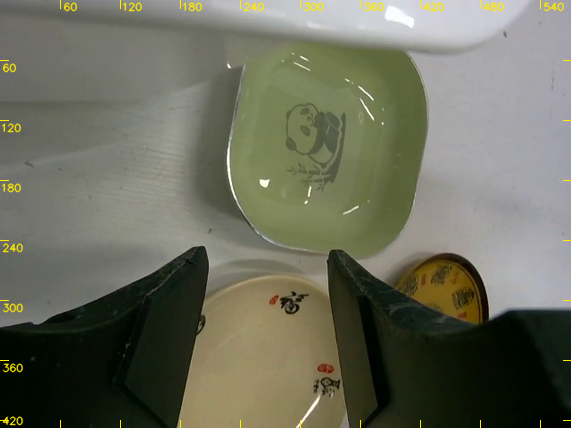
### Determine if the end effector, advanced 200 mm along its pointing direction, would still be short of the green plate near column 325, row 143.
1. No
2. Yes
1

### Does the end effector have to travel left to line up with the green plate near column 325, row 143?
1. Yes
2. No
2

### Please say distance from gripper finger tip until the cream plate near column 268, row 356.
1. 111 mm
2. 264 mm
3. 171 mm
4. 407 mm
1

